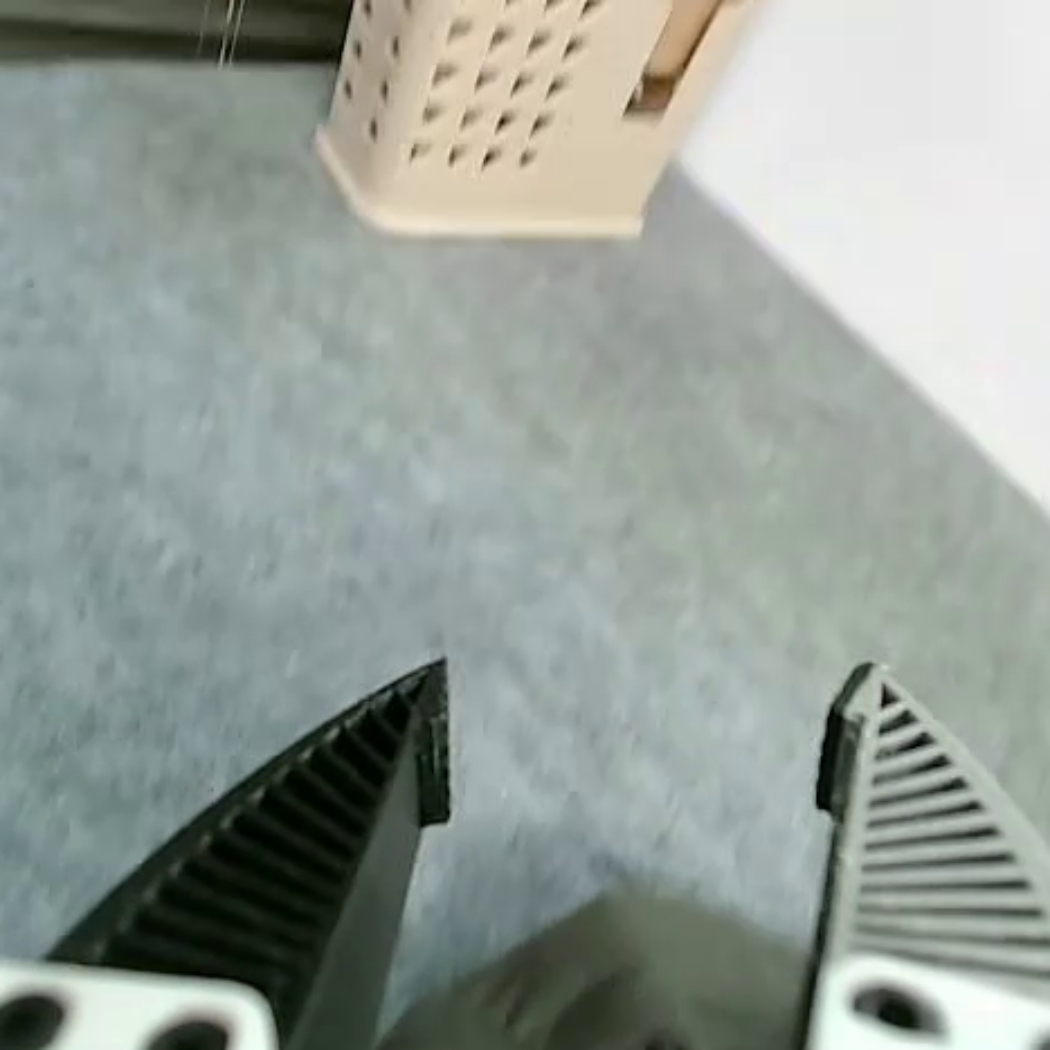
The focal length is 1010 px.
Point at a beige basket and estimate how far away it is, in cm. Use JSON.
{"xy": [495, 113], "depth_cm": 37.5}
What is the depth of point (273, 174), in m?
0.39
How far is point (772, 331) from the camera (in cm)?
45.5
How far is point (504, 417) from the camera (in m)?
0.35
